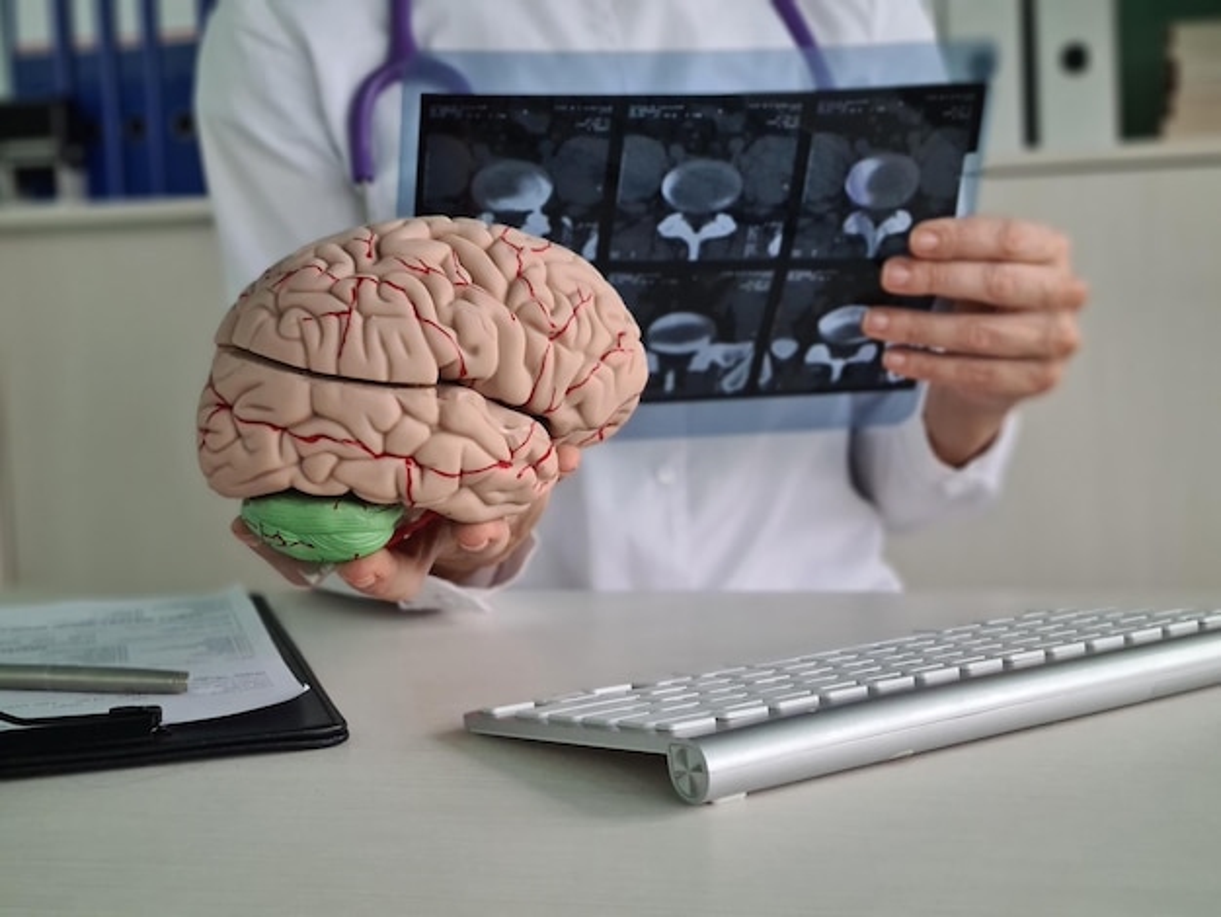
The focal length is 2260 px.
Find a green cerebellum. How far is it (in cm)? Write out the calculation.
Location: (320, 525)
Opposite edges: (242, 519), (393, 531)
Span in the image = sqrt((393 - 242)**2 + (531 - 519)**2) = 151 px
Physical span ~ 5.2 cm
Distance = focal length * physical span / span in the image = 2260 * 5.2 / 151 = 77.8 cm
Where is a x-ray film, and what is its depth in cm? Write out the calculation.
Location: (716, 209)
Opposite edges: (406, 133), (904, 250)
Span in the image = sqrt((904 - 406)**2 + (250 - 133)**2) = 512 px
Physical span ~ 21.7 cm
Distance = focal length * physical span / span in the image = 2260 * 21.7 / 512 = 95.8 cm
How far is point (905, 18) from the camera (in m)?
1.154
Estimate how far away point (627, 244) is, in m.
0.944
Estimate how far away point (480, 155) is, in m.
0.907
